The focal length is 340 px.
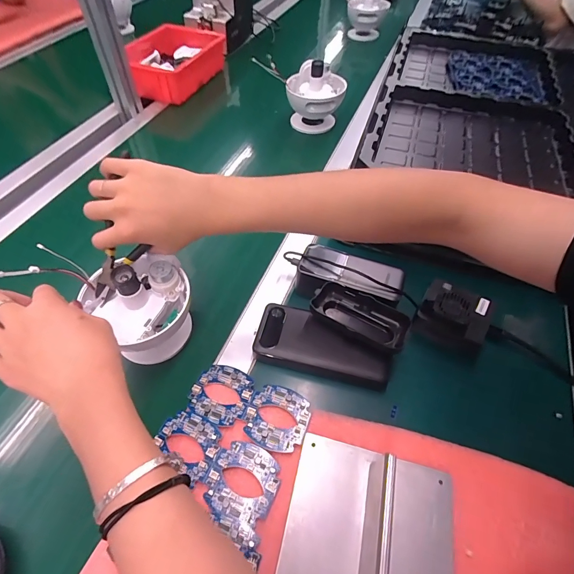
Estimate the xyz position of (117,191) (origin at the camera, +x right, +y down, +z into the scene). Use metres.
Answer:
(-0.160, -0.088, 0.317)

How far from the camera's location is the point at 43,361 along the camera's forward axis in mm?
242

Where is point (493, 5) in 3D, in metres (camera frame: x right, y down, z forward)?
(0.658, -0.902, 1.179)

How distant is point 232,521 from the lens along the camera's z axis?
29.2 cm

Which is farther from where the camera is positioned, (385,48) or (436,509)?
(385,48)

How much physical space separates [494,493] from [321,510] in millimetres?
165

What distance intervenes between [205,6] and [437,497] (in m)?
1.123

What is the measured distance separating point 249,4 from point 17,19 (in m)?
0.745

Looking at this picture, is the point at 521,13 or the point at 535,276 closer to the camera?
the point at 535,276

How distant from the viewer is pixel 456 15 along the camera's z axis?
112.7cm

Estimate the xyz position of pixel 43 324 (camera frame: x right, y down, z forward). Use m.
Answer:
(-0.188, 0.029, 0.252)

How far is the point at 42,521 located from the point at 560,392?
0.575 m

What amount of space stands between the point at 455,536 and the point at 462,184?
303 millimetres

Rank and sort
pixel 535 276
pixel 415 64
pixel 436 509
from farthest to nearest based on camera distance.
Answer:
pixel 415 64
pixel 436 509
pixel 535 276

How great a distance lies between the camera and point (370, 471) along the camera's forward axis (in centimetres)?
31.3

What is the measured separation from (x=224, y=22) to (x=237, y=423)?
1.007m

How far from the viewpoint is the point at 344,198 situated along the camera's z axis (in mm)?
301

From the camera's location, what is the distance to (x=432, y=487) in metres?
0.316

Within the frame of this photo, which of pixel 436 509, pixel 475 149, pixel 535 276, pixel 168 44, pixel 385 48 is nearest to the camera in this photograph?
pixel 535 276

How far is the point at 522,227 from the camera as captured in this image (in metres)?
0.271

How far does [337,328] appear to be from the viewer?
1.280ft

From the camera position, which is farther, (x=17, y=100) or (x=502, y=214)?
(x=17, y=100)

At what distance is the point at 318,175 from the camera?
0.312 meters
